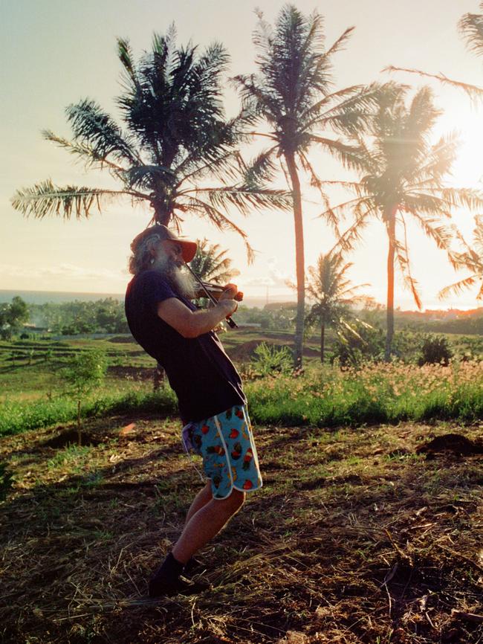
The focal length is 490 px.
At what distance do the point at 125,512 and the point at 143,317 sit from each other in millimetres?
2058

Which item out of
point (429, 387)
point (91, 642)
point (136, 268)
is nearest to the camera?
point (91, 642)

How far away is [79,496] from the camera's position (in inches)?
167

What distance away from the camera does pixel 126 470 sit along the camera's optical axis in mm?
5117

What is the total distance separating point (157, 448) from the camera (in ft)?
20.0

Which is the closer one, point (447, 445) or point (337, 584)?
point (337, 584)

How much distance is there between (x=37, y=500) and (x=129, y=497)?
85cm

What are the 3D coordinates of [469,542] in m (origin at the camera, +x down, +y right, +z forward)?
(1.12, 1.16, 2.47)

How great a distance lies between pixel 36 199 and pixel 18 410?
17.2ft

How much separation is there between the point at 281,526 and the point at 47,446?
4837 millimetres

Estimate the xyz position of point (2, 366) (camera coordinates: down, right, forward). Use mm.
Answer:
(3968, -21443, 43625)

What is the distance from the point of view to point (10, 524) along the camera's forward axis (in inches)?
142

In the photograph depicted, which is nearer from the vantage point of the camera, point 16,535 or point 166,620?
point 166,620

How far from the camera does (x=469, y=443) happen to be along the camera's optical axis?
4547 mm

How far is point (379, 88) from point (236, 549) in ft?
48.9

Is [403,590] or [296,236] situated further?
[296,236]

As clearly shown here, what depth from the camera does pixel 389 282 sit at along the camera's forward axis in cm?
2056

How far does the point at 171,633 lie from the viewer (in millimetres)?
2057

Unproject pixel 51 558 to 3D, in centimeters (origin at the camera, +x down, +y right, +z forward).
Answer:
(143, -114, 293)

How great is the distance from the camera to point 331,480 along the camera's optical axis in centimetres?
401

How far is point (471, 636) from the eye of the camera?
6.03ft

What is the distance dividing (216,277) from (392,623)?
68.9 feet

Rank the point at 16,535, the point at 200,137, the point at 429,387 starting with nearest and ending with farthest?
the point at 16,535, the point at 429,387, the point at 200,137
